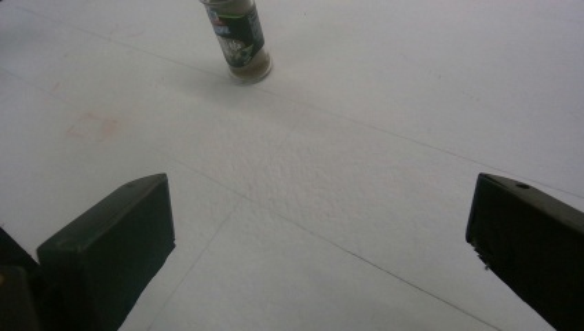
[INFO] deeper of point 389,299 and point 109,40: point 109,40
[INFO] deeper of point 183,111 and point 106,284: point 183,111
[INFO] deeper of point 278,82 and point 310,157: point 278,82
